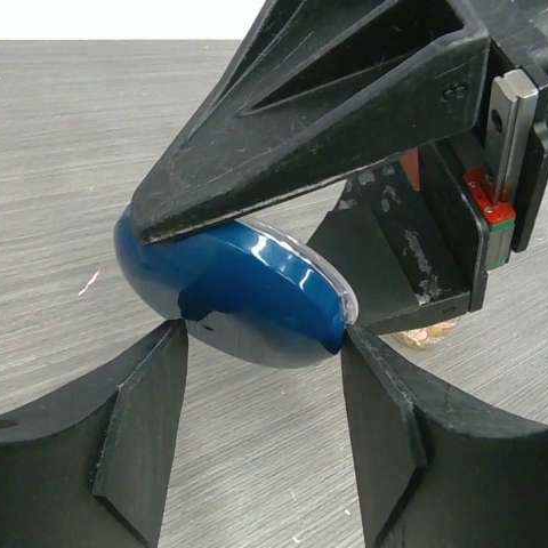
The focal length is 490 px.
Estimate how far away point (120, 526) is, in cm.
8.6
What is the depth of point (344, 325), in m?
0.131
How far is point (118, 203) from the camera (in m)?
0.383
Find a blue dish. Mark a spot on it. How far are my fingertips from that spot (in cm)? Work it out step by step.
Where the fingertips would meet: pixel (259, 335), depth ~ 14.9 cm
Blue dish: pixel (235, 279), depth ~ 11.1 cm
Ahead = object depth - fingertip depth = 11.1 - 14.9 = -3.8 cm
Right of the fingertips ~ -0.5 cm
Down from the fingertips ~ -1.7 cm
Total distance = sqrt(ahead**2 + right**2 + down**2) = sqrt((-3.8)**2 + (-0.5)**2 + (-1.7)**2) = 4.2 cm
